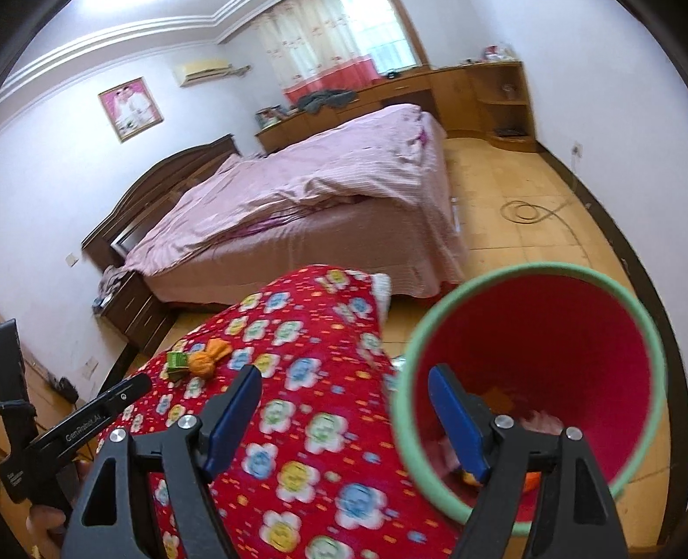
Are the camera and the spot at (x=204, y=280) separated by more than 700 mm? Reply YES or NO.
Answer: YES
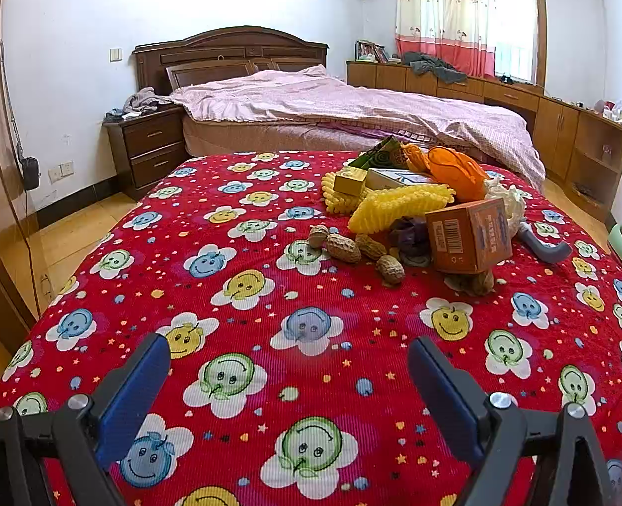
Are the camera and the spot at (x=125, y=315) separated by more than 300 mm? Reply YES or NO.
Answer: NO
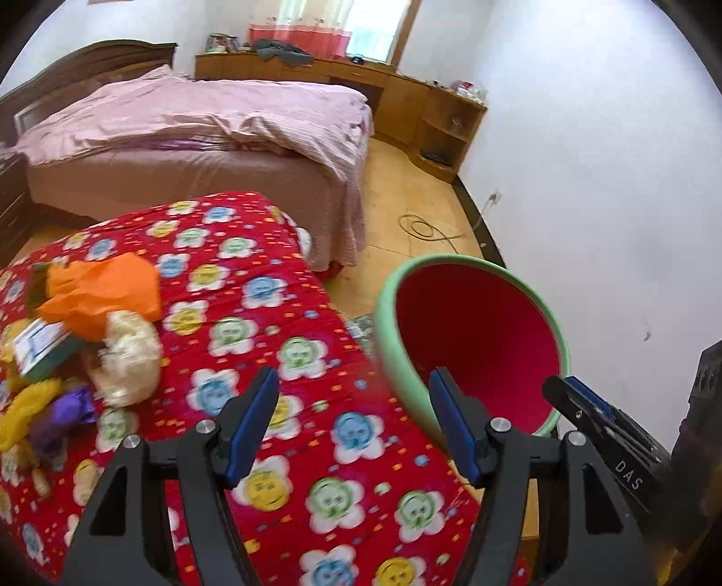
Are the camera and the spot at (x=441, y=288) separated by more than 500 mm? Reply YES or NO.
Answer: NO
